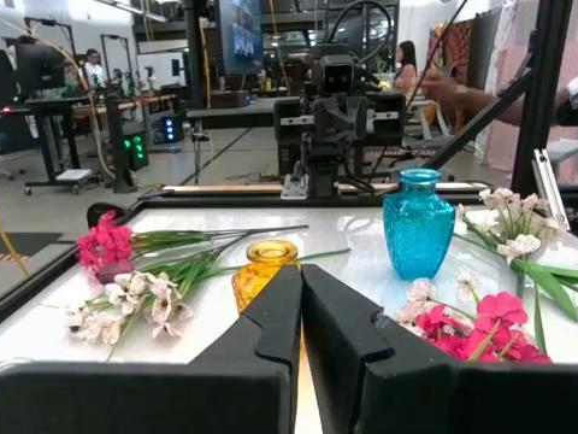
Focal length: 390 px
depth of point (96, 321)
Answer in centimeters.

approximately 38.3 centimeters

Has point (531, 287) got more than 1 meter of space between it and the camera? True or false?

false

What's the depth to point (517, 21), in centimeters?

approximately 403.3 centimeters

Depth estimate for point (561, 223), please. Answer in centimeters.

approximately 63.5 centimeters

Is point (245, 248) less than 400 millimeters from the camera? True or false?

false

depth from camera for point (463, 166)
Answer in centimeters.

approximately 445.0 centimeters

